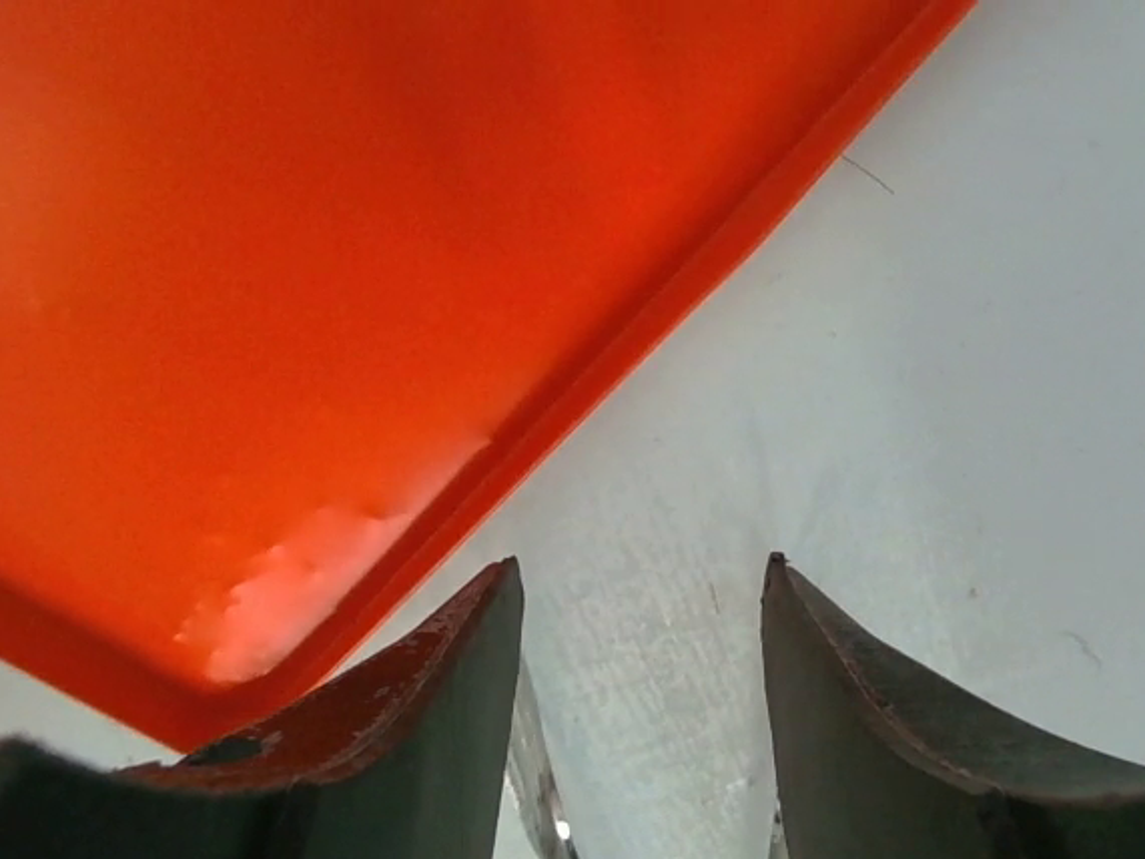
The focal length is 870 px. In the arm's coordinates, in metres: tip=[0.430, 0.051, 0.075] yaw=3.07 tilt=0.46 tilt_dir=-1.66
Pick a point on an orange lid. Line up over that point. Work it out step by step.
Orange lid: at (243, 259)
Where the gripper would land: (638, 438)
Error right in the image ≈ -0.085 m
Error up in the image ≈ 0.043 m
Image right, in the arm's axes = (cos(yaw), sin(yaw)) = (cos(3.07), sin(3.07)) = (-0.997, 0.072)
Image up, in the arm's axes = (-sin(yaw), cos(yaw)) = (-0.072, -0.997)
Move = error right * image right + error up * image up = -0.085 * (-0.997, 0.072) + 0.043 * (-0.072, -0.997) = (0.082, -0.049) m
New position = tip + move = (0.430, 0.051) + (0.082, -0.049) = (0.512, 0.002) m
Distance to move = sqrt(0.082^2 + (-0.049)^2) = 0.096 m
Lined up before the move (within 0.02 m)? 0.096 >= 0.02, so no
